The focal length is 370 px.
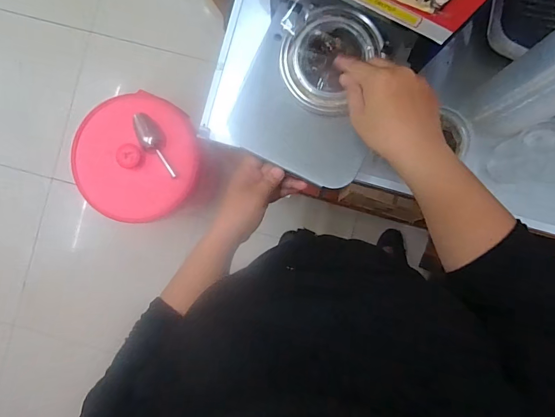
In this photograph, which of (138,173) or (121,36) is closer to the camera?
(138,173)

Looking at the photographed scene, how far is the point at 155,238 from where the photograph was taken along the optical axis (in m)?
1.60

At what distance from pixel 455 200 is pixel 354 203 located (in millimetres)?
796

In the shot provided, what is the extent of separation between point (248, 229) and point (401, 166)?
0.20 meters

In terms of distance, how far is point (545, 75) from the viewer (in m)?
0.43

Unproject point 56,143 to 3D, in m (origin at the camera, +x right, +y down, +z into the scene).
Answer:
(-0.870, -0.253, 1.438)

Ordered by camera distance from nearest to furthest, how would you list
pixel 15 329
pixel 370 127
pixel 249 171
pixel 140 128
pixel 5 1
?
pixel 370 127, pixel 249 171, pixel 140 128, pixel 15 329, pixel 5 1

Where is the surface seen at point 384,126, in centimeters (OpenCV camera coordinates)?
(10.4, -7.9, 35.4)

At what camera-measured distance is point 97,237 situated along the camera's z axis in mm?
1514

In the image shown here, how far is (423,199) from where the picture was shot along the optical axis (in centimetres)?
36.1

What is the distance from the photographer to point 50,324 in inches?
56.98

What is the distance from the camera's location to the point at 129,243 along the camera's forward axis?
1566 mm

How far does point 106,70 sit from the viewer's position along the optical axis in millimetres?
1471

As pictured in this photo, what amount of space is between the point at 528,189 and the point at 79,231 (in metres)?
1.51

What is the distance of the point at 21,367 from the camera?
1.39 meters

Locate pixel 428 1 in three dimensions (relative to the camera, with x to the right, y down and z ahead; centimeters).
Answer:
(13.2, -18.2, 32.2)

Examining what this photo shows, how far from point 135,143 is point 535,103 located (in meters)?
0.83

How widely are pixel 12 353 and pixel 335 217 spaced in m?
1.32

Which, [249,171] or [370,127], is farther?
[249,171]

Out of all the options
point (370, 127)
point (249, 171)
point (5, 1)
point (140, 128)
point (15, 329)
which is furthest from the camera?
point (5, 1)

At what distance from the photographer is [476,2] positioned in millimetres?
305

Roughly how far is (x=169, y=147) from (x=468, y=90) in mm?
690

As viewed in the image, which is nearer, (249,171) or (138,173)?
(249,171)
